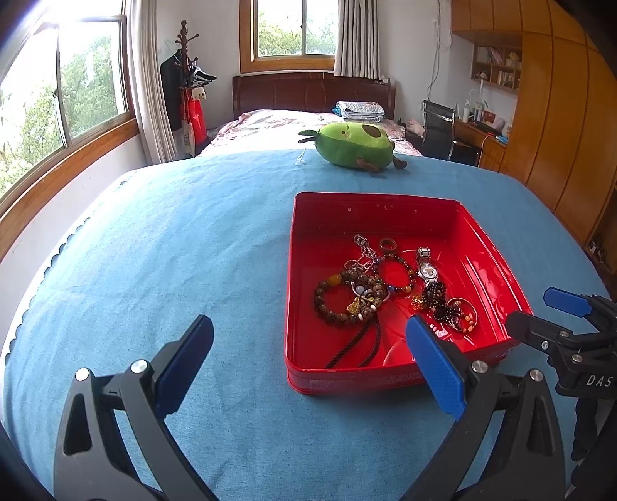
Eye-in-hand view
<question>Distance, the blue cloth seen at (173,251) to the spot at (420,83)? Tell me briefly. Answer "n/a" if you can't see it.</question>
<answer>Straight line: 301.1 cm.</answer>
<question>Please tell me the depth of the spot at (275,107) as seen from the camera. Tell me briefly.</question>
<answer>218.1 cm, roughly.</answer>
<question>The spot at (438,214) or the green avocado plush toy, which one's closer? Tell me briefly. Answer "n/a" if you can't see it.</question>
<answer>The spot at (438,214) is nearer.</answer>
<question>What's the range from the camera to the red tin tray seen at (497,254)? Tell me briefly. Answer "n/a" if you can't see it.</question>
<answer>22.3 cm.</answer>
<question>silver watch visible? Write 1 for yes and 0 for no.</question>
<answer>1</answer>
